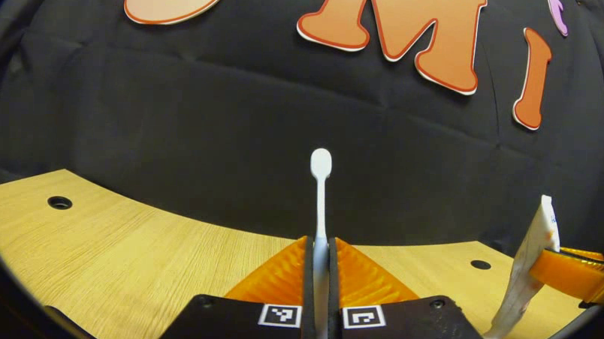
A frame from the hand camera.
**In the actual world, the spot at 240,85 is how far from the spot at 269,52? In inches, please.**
3.1

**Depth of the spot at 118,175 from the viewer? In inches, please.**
15.3

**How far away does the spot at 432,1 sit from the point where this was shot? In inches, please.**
12.6

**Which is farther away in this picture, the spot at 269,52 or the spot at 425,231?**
spot at 425,231

